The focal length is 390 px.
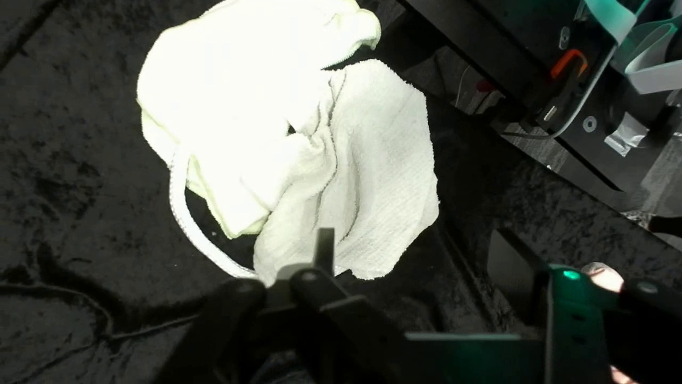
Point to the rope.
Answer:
(195, 234)

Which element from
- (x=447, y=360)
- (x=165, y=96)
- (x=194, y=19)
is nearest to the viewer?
(x=447, y=360)

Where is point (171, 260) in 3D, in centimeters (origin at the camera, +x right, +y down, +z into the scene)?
(-17.6, 6.8, 40.3)

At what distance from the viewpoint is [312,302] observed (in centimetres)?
10.6

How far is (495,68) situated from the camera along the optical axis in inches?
17.48

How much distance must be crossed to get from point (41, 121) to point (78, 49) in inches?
2.96

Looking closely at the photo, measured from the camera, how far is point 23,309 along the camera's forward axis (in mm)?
380

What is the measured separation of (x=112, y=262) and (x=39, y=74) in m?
0.19

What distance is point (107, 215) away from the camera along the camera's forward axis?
38.5 centimetres

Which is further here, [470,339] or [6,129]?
[6,129]

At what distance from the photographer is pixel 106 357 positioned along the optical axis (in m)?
0.40

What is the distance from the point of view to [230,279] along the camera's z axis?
41.7cm

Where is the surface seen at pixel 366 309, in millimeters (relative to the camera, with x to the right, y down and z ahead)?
(6, 29, 98)

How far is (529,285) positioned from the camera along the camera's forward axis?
5.21 inches

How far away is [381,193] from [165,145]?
20.9 centimetres

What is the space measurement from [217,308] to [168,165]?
0.30 meters

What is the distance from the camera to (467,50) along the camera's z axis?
1.426 feet
